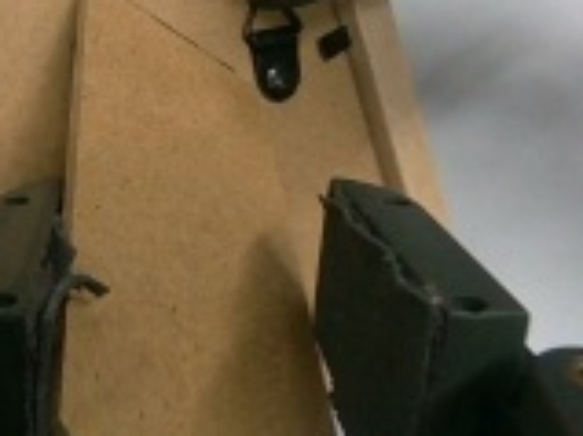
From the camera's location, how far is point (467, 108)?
239 mm

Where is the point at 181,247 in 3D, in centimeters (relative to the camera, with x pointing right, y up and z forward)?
(-1.3, -0.3, 9.3)

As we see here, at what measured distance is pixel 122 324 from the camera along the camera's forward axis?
0.082m

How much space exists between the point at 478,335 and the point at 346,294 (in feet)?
0.067

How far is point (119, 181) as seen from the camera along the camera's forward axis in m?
0.093

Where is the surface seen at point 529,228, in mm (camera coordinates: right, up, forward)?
(58, -3, 218)

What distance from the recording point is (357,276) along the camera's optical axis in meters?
0.088

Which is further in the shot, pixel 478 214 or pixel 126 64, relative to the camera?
pixel 478 214

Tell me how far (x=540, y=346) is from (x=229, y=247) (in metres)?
0.119

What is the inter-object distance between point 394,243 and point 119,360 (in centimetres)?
3.0

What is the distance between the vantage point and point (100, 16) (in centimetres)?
11.1

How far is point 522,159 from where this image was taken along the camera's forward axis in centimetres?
23.2

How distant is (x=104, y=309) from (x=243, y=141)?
1.60 inches

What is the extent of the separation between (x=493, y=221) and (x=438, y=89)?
0.151 ft

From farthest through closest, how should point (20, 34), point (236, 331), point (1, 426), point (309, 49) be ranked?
point (309, 49), point (20, 34), point (236, 331), point (1, 426)

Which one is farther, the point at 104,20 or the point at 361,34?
the point at 361,34

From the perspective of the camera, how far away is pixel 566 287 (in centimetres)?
20.9

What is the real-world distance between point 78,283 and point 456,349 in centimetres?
3.6

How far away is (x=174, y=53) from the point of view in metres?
0.118

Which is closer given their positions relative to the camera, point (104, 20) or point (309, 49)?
point (104, 20)

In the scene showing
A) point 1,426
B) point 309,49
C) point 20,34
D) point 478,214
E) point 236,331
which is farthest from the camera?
point 478,214

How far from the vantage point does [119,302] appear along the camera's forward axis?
8.3cm

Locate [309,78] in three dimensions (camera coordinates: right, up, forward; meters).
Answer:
(0.003, 0.026, 0.153)
